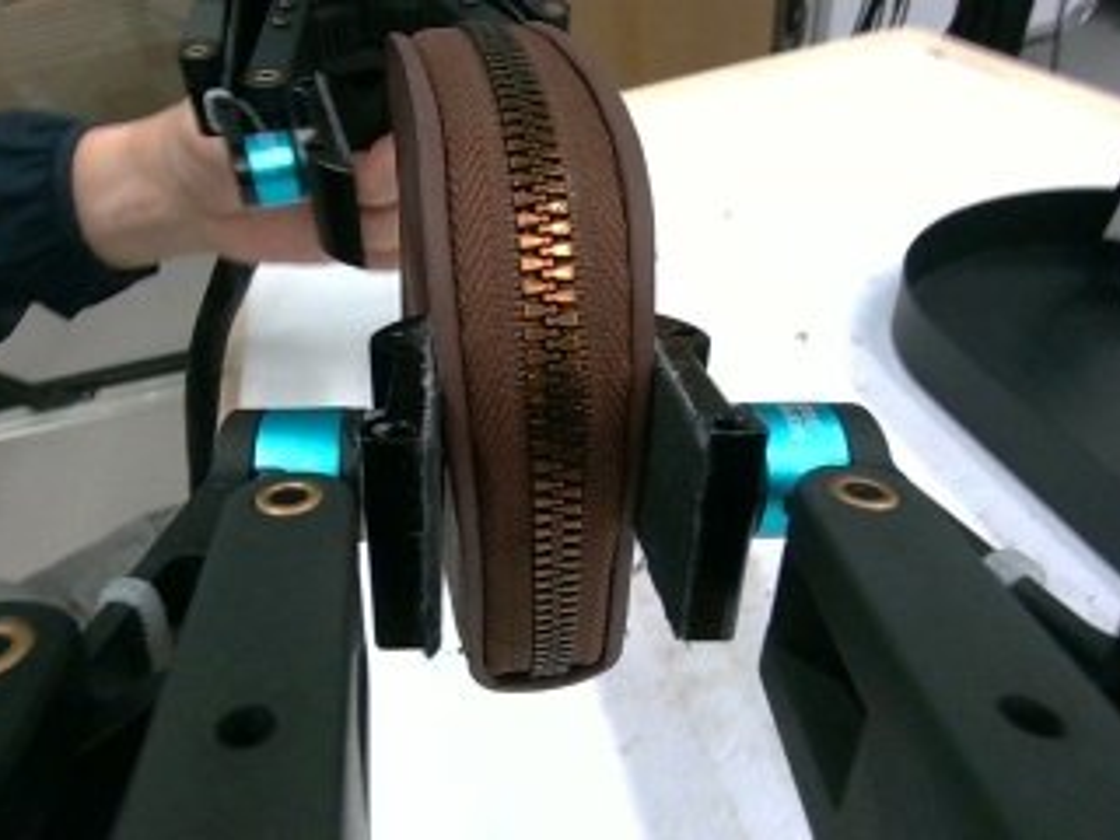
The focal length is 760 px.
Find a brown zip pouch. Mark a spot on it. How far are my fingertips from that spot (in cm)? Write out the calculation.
Where the fingertips would meet: at (532, 463), depth ≈ 11.2 cm
Brown zip pouch: at (526, 201), depth ≈ 9.1 cm
Forward = object depth − fingertip depth = 9.1 − 11.2 = -2.1 cm
Right of the fingertips ≈ -0.2 cm
Down from the fingertips ≈ -3.2 cm
Straight-line distance = √(forward² + right² + down²) = √((-2.1)² + (-0.2)² + (-3.2)²) = 3.8 cm
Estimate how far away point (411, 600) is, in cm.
8.6
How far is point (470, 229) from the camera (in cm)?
9.1
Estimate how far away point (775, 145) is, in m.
0.48
